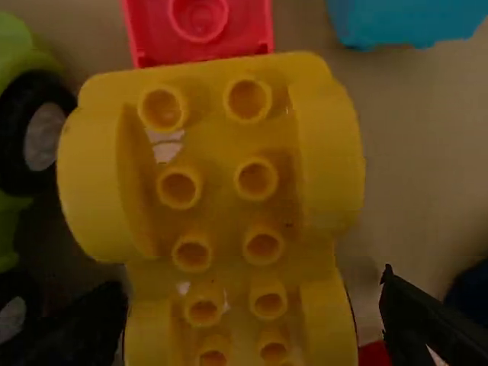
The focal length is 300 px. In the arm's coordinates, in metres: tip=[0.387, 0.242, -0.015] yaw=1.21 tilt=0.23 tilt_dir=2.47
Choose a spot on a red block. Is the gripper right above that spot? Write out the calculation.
Red block: pixel (170, 30)
Spot straight below the gripper: (252, 293)
Gap right in the picture: about -0.018 m
Gap up in the picture: about 0.074 m
Picture right, in the arm's axes = (cos(yaw), sin(yaw)) = (cos(1.21), sin(1.21)) = (0.353, 0.936)
Picture up, in the arm's axes = (-sin(yaw), cos(yaw)) = (-0.936, 0.353)
Move = gap right * picture right + gap up * picture up = -0.018 * (0.353, 0.936) + 0.074 * (-0.936, 0.353) = (-0.076, 0.009) m
New position = tip + move = (0.387, 0.242) + (-0.076, 0.009) = (0.311, 0.251) m
Distance to move = sqrt((-0.076)^2 + 0.009^2) = 0.077 m
Lined up (within 0.02 m)? 0.077 >= 0.02, so no
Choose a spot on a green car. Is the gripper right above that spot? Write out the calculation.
Green car: pixel (36, 101)
Spot straight below the gripper: (252, 293)
Gap right in the picture: about -0.047 m
Gap up in the picture: about 0.059 m
Picture right, in the arm's axes = (cos(yaw), sin(yaw)) = (cos(1.21), sin(1.21)) = (0.353, 0.936)
Picture up, in the arm's axes = (-sin(yaw), cos(yaw)) = (-0.936, 0.353)
Move = gap right * picture right + gap up * picture up = -0.047 * (0.353, 0.936) + 0.059 * (-0.936, 0.353) = (-0.072, -0.023) m
New position = tip + move = (0.387, 0.242) + (-0.072, -0.023) = (0.315, 0.219) m
Distance to move = sqrt((-0.072)^2 + (-0.023)^2) = 0.076 m
Lined up (within 0.02 m)? 0.076 >= 0.02, so no
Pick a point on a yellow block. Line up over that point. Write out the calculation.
Yellow block: pixel (223, 224)
Spot straight below the gripper: (252, 293)
Gap right in the picture: about -0.007 m
Gap up in the picture: about 0.034 m
Picture right, in the arm's axes = (cos(yaw), sin(yaw)) = (cos(1.21), sin(1.21)) = (0.353, 0.936)
Picture up, in the arm's axes = (-sin(yaw), cos(yaw)) = (-0.936, 0.353)
Move = gap right * picture right + gap up * picture up = -0.007 * (0.353, 0.936) + 0.034 * (-0.936, 0.353) = (-0.034, 0.005) m
New position = tip + move = (0.387, 0.242) + (-0.034, 0.005) = (0.353, 0.247) m
Distance to move = sqrt((-0.034)^2 + 0.005^2) = 0.034 m
Lined up to begin with (within 0.02 m)? 0.034 >= 0.02, so no
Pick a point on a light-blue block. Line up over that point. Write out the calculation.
Light-blue block: pixel (367, 24)
Spot straight below the gripper: (252, 293)
Gap right in the picture: about 0.027 m
Gap up in the picture: about 0.076 m
Picture right, in the arm's axes = (cos(yaw), sin(yaw)) = (cos(1.21), sin(1.21)) = (0.353, 0.936)
Picture up, in the arm's axes = (-sin(yaw), cos(yaw)) = (-0.936, 0.353)
Move = gap right * picture right + gap up * picture up = 0.027 * (0.353, 0.936) + 0.076 * (-0.936, 0.353) = (-0.062, 0.052) m
New position = tip + move = (0.387, 0.242) + (-0.062, 0.052) = (0.325, 0.294) m
Distance to move = sqrt((-0.062)^2 + 0.052^2) = 0.081 m
Lined up to begin with (within 0.02 m)? 0.081 >= 0.02, so no
